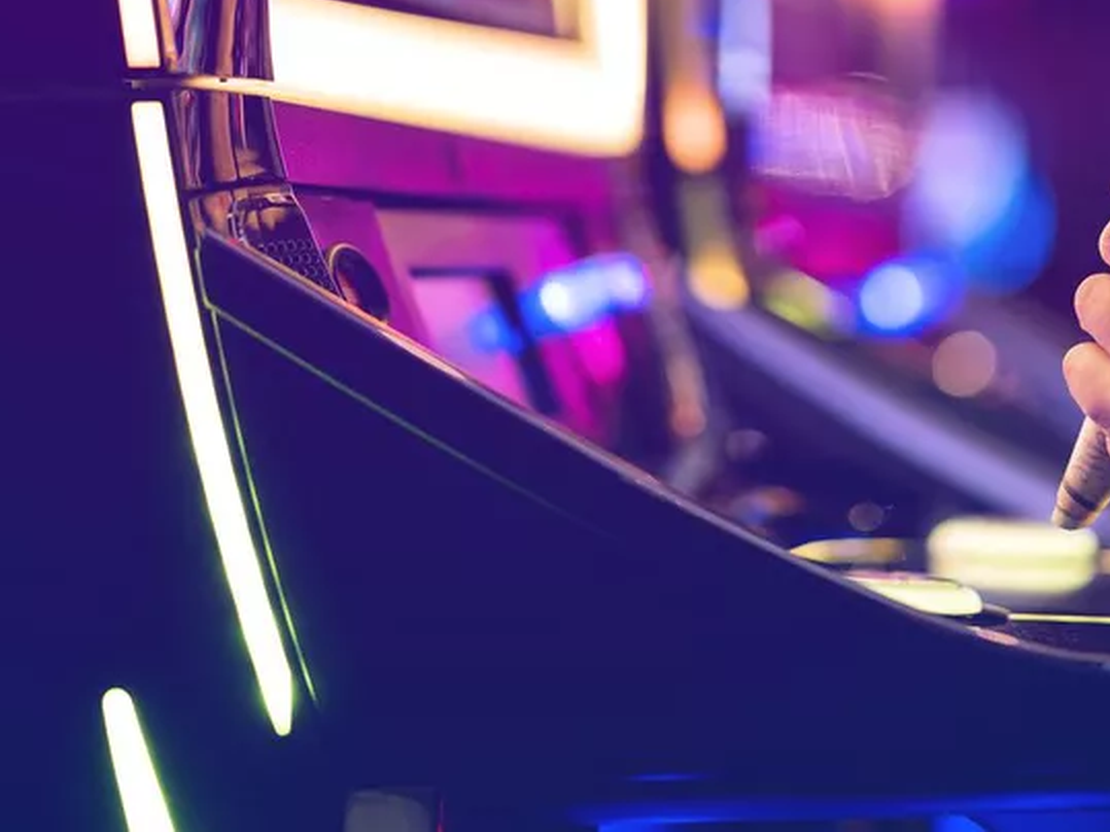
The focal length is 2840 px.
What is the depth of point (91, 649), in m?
0.984
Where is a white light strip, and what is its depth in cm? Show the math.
Location: (206, 412)
Edge pixels: (139, 104), (281, 734)
Apparent size = √((281 − 139)² + (734 − 104)²) = 646 px
Physical size ≈ 22.0 cm
Distance = focal length × physical size / apparent size = 2840 × 22.0 / 646 = 96.7 cm
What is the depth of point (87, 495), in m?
0.976
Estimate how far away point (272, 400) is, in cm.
96.2
